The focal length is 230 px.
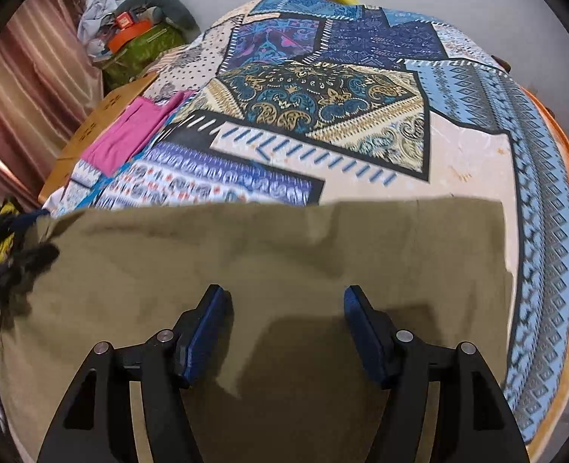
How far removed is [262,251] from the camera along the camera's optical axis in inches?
4.30

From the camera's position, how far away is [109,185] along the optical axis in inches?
5.87

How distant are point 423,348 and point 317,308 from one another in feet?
0.166

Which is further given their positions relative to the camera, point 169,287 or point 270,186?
point 270,186

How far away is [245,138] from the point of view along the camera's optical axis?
158mm

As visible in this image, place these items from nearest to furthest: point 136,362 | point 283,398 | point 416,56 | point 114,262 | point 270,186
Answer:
point 136,362, point 283,398, point 114,262, point 270,186, point 416,56

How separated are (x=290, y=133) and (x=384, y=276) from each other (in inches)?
4.64

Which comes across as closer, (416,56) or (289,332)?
(289,332)

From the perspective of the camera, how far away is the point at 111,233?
4.39 inches

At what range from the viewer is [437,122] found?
0.156m

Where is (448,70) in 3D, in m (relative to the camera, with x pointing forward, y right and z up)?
(0.181, 0.204, 0.201)

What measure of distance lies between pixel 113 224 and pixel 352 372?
0.151 metres

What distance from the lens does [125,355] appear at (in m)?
0.061

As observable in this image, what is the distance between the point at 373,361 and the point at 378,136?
0.155 meters

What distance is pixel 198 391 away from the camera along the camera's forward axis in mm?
84

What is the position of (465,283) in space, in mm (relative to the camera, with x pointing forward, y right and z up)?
(88, 90, -25)

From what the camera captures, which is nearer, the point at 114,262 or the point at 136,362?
the point at 136,362

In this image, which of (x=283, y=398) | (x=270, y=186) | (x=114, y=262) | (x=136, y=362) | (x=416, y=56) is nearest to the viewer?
(x=136, y=362)

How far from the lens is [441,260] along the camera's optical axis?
9.4 cm

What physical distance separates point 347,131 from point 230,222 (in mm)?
116

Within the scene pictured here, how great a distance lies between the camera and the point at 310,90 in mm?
171

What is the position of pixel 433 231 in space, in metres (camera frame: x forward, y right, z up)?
(0.099, 0.074, 0.000)

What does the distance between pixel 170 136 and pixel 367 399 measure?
0.212 meters
